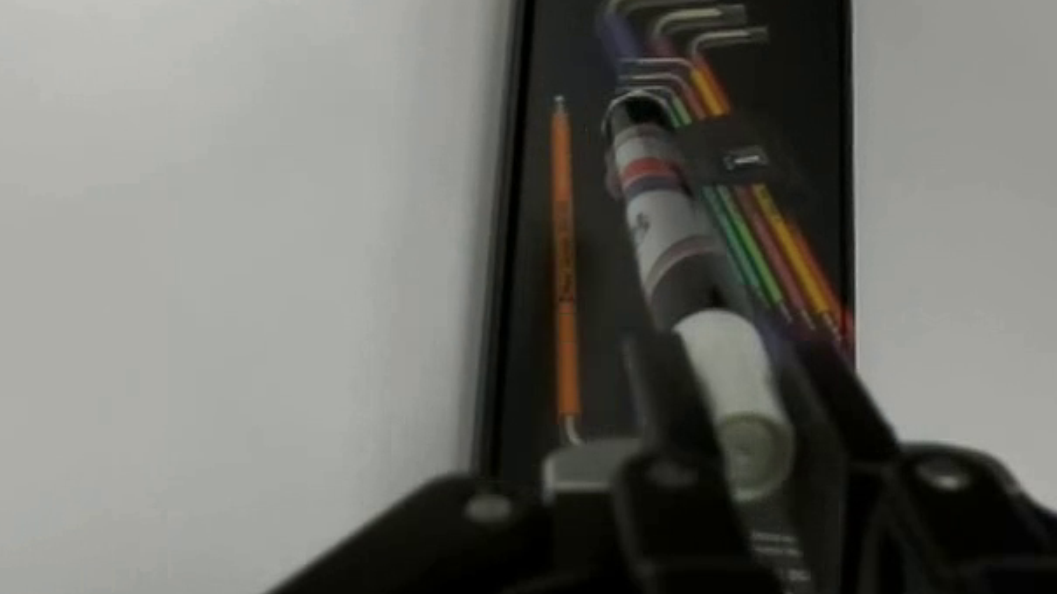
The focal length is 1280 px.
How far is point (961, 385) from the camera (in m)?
0.374
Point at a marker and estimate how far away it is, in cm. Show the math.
Position in the image: (692, 303)
Edge pixels: (652, 313), (731, 279)
Span in pixels = √((731 − 652)² + (313 − 279)²) = 86 px
Actual span ≈ 1.3 cm
Depth = focal length × actual span ÷ span in pixels = 1280 × 1.3 ÷ 86 = 19.3 cm
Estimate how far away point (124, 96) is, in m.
0.363
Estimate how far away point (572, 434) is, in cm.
31.9
